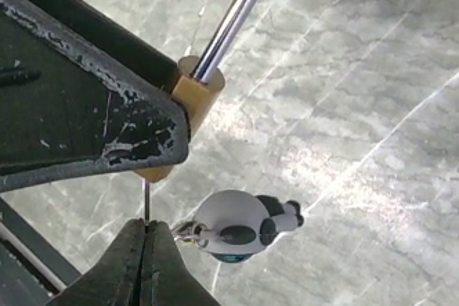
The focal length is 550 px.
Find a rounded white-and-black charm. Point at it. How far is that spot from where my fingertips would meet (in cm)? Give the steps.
Where the fingertips would meet: at (146, 232), depth ≈ 14.9 cm
Rounded white-and-black charm: at (238, 225), depth ≈ 18.5 cm
Forward = object depth − fingertip depth = 18.5 − 14.9 = 3.6 cm
Right of the fingertips ≈ 3.0 cm
Down from the fingertips ≈ 0.2 cm
Distance = √(forward² + right² + down²) = √(3.6² + 3.0² + 0.2²) = 4.7 cm
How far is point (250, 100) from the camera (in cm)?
33.9
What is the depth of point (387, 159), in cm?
28.8
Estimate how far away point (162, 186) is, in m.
0.394
